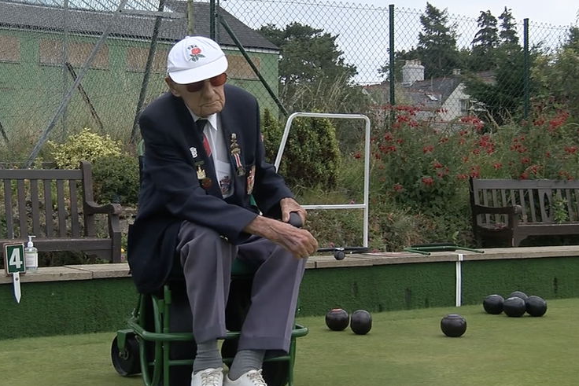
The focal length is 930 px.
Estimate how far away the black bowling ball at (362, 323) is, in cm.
471.1
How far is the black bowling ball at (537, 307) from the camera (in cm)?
533.2
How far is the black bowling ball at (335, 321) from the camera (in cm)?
480.5
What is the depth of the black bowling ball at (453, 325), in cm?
464.1
